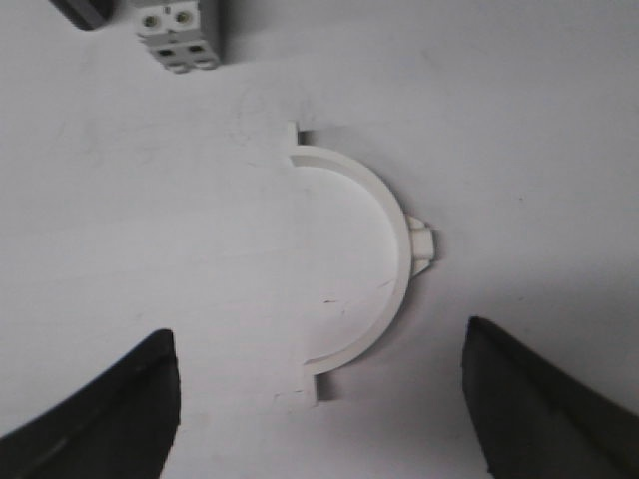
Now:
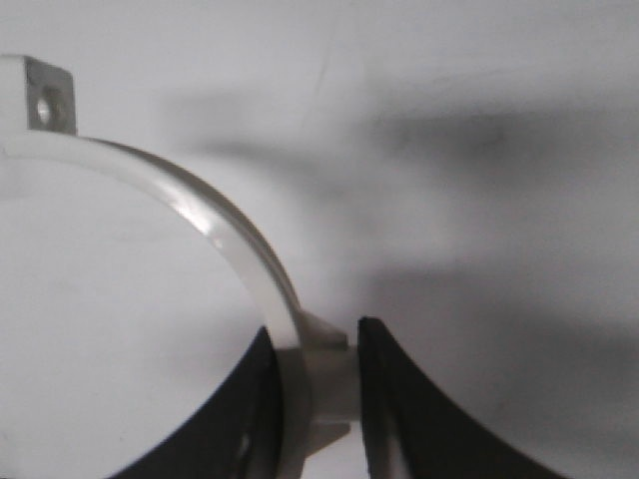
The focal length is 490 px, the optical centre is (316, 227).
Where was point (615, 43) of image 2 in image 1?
[209, 113]
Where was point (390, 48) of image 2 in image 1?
[97, 115]
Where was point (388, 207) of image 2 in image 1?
[89, 199]
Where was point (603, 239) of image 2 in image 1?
[204, 215]
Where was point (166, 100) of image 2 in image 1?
out of view
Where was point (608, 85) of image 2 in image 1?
[206, 133]
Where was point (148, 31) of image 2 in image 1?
out of view
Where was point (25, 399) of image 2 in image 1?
out of view
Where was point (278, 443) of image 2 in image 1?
on the gripper
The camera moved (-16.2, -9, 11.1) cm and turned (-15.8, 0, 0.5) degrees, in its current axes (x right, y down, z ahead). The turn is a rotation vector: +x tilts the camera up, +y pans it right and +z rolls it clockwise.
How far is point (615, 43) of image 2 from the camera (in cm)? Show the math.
Match in image 1: (209, 113)
Lens distortion: small
With the camera's turn undone = (209, 113) rotated by (15.8, 0, -0.5) degrees = (195, -42)
Shift in x = 195 - 615 = -420 px
Pixels from centre = 195 - 316 = -121 px
Depth = (focal length · move right - pixels from centre · move ahead) / shift = (490 · (-16.2) - (-121) · 11.1) / (-420) = (-7938 - (-1343.1)) / (-420) = -6594.9 / (-420) = 15.7 cm
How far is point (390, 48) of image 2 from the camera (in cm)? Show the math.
Match in image 1: (97, 115)
Lens distortion: small
With the camera's turn undone = (97, 115) rotated by (15.8, 0, -0.5) degrees = (71, -39)
Shift in x = 71 - 390 = -319 px
Pixels from centre = 71 - 316 = -245 px
Depth = (focal length · move right - pixels from centre · move ahead) / shift = (490 · (-16.2) - (-245) · 11.1) / (-319) = (-7938 - (-2719.5)) / (-319) = -5218.5 / (-319) = 16.4 cm
